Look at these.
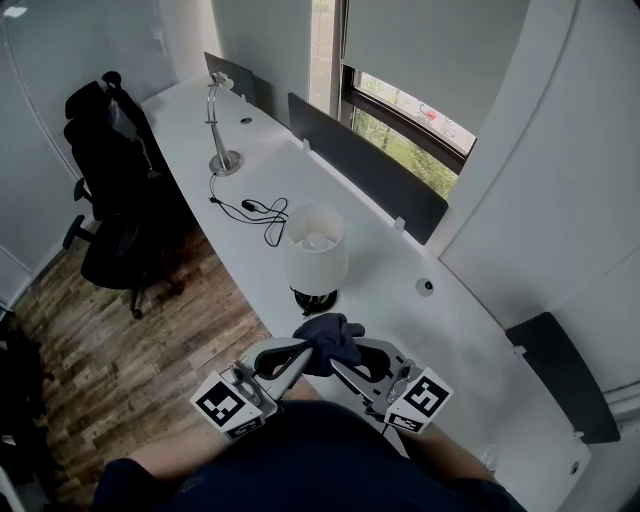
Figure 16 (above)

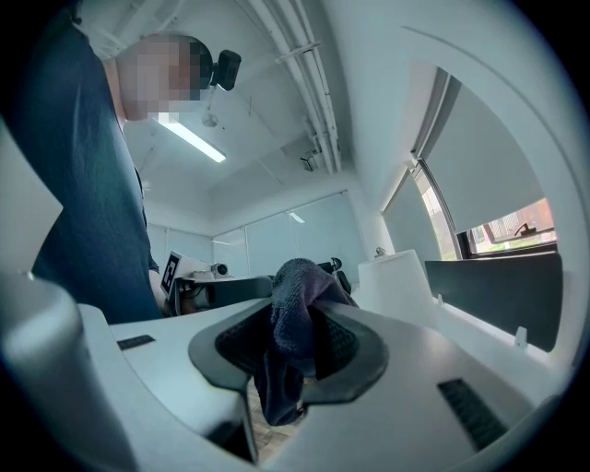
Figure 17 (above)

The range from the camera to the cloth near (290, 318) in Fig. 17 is 7.6 centimeters.
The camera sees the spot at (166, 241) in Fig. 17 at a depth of 249.3 centimeters.
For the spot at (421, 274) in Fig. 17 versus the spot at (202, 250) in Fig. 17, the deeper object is the spot at (202, 250) in Fig. 17.
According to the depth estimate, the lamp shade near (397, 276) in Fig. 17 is 18.2 centimeters from the camera.
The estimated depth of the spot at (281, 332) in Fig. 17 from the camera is 7.4 centimeters.
